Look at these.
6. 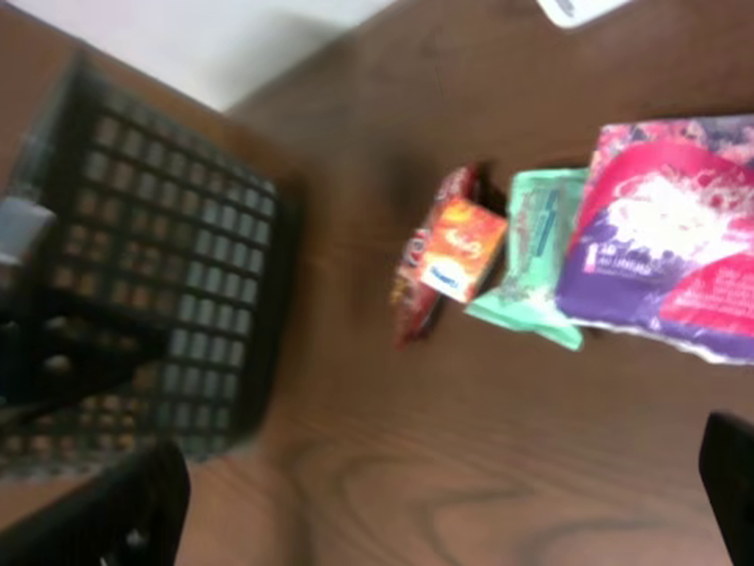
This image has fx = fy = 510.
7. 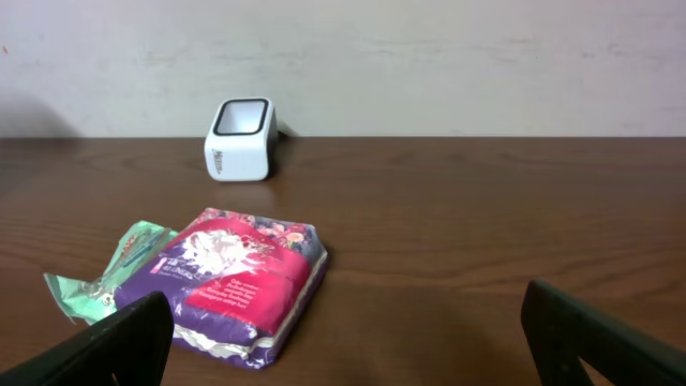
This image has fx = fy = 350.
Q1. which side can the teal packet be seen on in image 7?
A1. Left.

